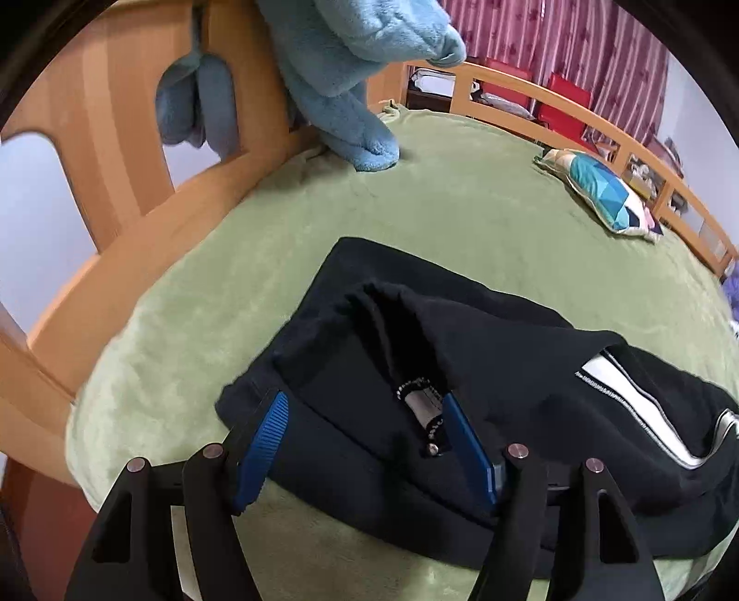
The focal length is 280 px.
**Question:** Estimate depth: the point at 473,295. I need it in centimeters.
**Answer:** 23.0

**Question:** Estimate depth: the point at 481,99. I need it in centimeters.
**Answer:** 126.9

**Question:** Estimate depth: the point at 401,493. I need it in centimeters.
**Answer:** 13.9

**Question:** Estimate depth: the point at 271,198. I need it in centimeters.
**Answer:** 34.6

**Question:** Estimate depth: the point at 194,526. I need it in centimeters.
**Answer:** 4.3

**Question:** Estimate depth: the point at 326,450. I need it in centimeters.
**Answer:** 15.2

